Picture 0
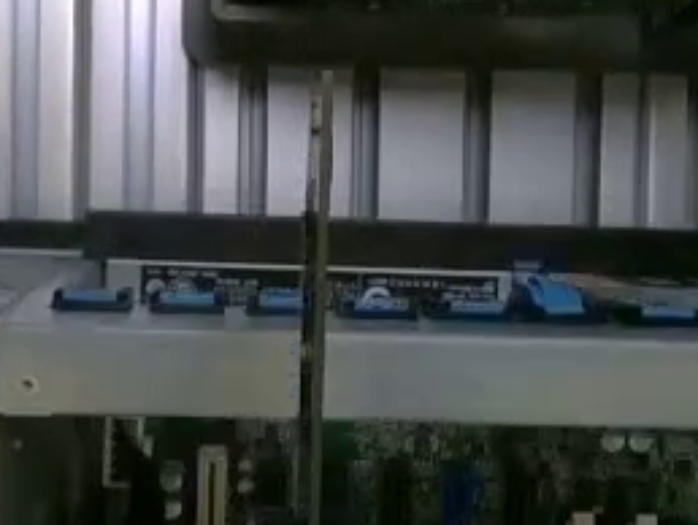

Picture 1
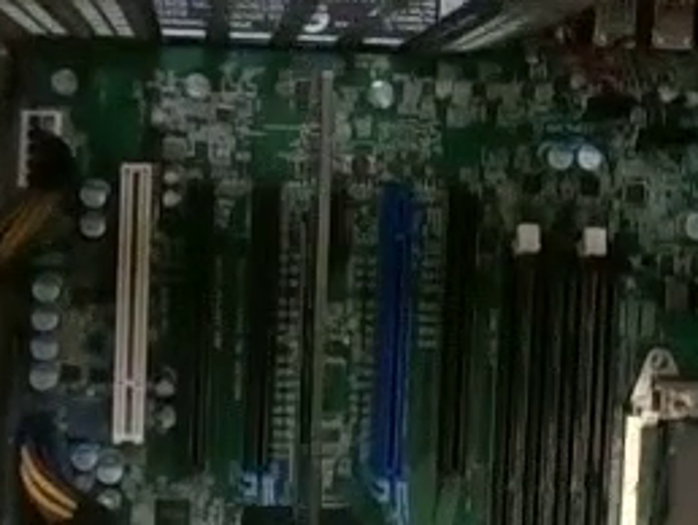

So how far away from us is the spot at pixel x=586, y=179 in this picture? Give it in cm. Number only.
35.1
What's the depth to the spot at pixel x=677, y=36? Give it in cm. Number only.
33.5
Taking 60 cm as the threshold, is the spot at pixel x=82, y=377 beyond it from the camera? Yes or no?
no
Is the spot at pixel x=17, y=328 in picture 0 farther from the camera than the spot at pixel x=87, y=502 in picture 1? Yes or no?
no
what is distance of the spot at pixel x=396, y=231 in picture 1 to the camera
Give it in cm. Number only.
33.9
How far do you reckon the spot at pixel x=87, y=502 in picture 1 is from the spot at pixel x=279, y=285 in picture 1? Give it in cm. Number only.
9.1
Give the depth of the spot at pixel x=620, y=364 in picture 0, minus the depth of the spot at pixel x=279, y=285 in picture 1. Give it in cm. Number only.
-12.8
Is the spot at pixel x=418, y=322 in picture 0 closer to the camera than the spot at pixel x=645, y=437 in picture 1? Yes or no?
yes
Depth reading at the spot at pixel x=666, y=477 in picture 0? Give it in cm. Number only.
37.7
